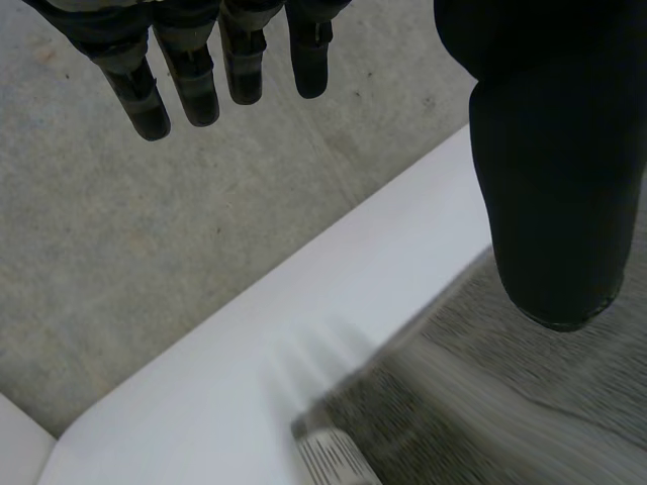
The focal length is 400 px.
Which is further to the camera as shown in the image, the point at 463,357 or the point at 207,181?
the point at 207,181

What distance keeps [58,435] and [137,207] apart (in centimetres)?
35.0

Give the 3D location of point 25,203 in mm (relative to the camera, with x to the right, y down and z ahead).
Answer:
(-390, -55, 513)

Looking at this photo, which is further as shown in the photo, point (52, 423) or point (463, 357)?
point (52, 423)

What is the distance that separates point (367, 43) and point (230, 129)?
0.264 meters

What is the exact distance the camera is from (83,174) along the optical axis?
53.0 centimetres

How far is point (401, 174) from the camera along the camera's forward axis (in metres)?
0.678

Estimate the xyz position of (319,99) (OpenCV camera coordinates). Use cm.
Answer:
(-0.7, -23.2, 62.6)

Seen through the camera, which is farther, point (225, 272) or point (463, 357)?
point (225, 272)

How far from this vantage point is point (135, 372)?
0.590m

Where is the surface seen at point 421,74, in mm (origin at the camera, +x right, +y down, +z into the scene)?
(166, -296, 680)

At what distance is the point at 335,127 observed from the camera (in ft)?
2.105

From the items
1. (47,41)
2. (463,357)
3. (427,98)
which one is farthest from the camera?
(427,98)

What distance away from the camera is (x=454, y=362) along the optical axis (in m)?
0.249

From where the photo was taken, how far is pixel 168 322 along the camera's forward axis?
59.7 centimetres

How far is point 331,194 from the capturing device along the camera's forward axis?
657 mm

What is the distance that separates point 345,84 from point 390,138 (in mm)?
119

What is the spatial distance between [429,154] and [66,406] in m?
0.690

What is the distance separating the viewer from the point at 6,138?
497 millimetres

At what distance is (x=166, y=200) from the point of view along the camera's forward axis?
0.571 m

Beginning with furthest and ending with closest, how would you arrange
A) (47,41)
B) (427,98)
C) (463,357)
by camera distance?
(427,98)
(47,41)
(463,357)

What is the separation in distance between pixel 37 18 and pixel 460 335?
61.0cm

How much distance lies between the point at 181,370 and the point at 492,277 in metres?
0.395
